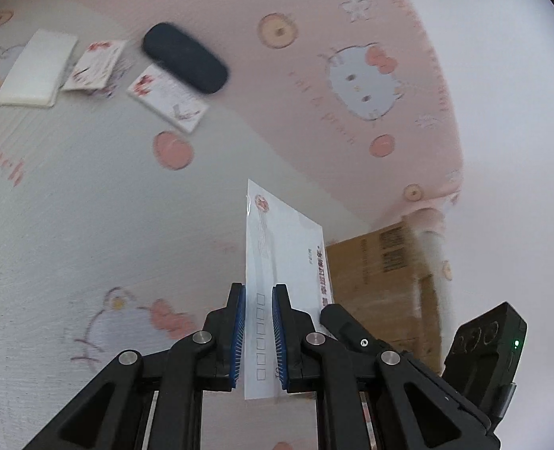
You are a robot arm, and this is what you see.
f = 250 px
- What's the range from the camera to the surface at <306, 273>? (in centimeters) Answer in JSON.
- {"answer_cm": 17.4}
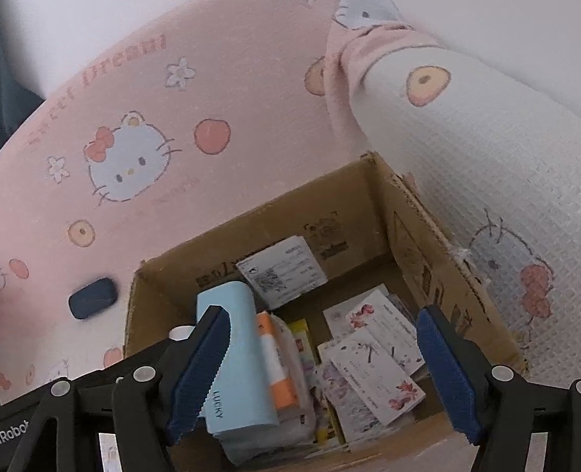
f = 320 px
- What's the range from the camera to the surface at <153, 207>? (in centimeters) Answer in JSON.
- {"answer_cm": 57.3}
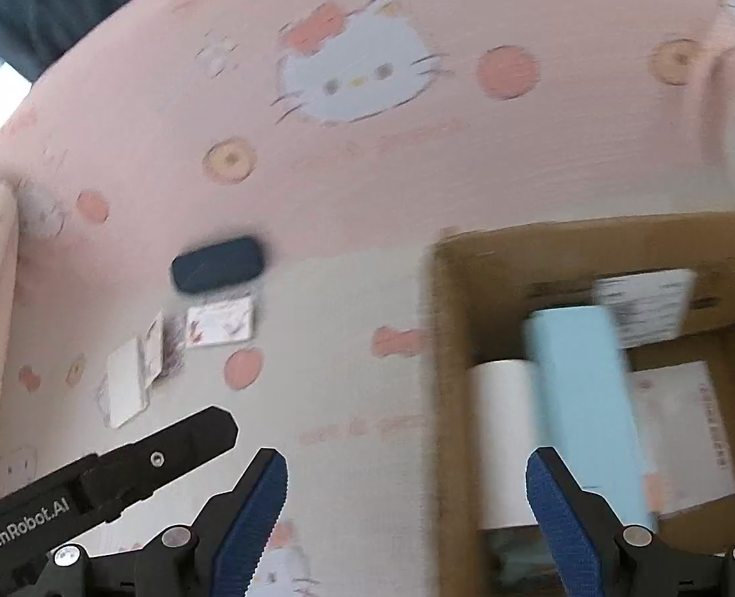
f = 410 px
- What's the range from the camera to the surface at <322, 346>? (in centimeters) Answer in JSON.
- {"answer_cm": 47.3}
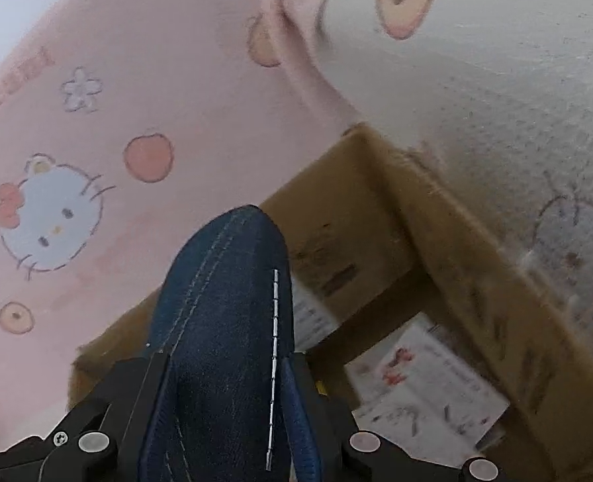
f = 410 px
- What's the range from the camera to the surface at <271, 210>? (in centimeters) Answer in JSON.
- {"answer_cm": 27.3}
